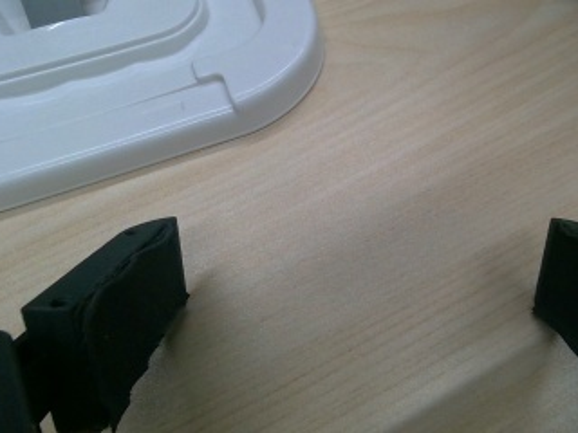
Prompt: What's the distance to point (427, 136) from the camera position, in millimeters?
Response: 119 mm.

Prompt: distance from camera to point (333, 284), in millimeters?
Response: 101 mm.

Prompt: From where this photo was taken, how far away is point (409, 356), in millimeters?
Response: 91 mm.

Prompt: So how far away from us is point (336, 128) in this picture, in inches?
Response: 4.8 in.

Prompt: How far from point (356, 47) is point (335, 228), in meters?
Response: 0.072 m.

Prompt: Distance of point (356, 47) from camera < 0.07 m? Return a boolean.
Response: False

